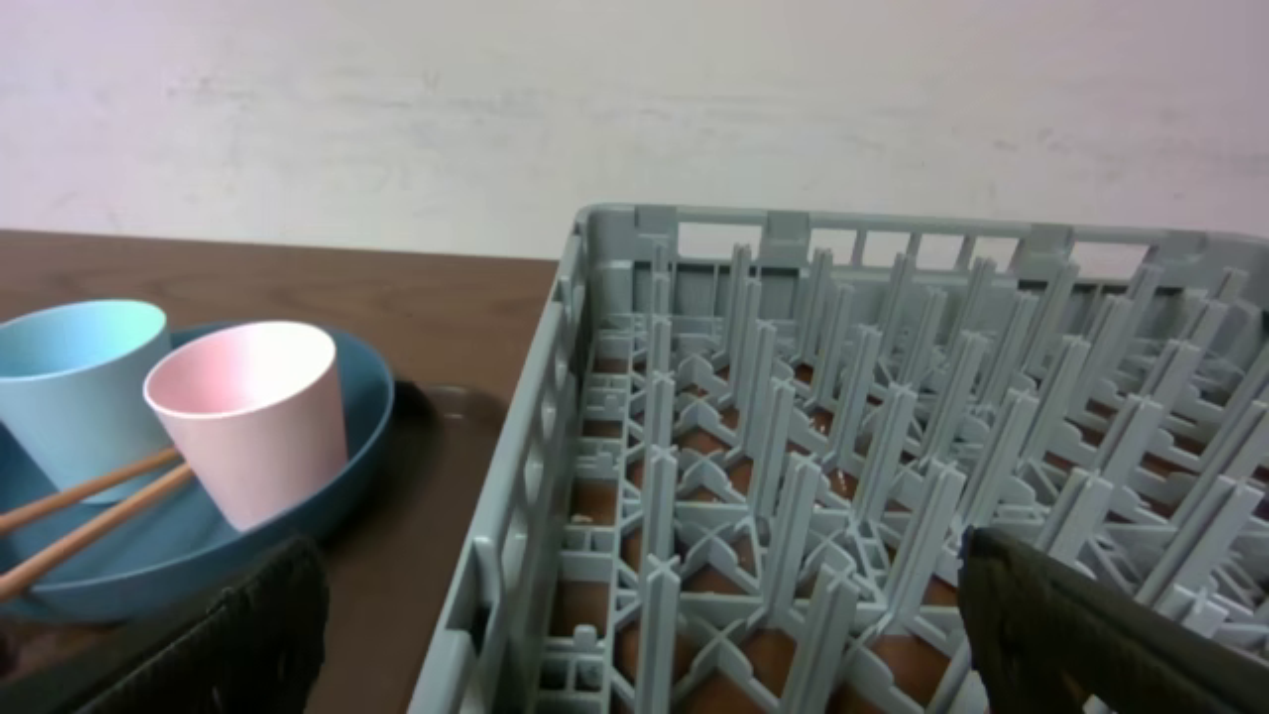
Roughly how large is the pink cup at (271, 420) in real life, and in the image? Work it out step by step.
True size ≈ 8.9 cm
Edge pixels: (214, 332), (316, 488)
Size in pixels = √((316 - 214)² + (488 - 332)²) = 186 px
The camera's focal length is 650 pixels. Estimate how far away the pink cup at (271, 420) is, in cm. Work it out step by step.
Depth = focal length · true size / size in pixels = 650 · 8.9 / 186 = 31.1 cm
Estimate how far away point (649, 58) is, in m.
0.52
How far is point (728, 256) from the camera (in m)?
0.48
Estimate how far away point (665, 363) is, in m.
0.38
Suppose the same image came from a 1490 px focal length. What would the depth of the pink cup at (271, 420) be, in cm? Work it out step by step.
Depth = focal length · true size / size in pixels = 1490 · 8.9 / 186 = 71.3 cm
